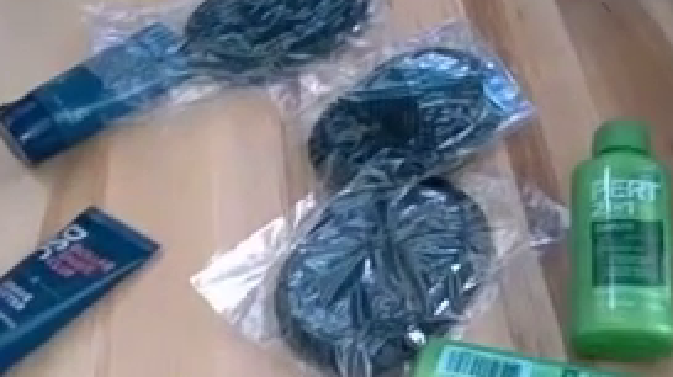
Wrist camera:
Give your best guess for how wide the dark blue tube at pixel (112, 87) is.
about 3.4 cm

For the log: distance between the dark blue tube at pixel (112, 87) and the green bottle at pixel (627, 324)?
about 26.6 cm

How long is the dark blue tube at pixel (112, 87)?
about 9.4 cm

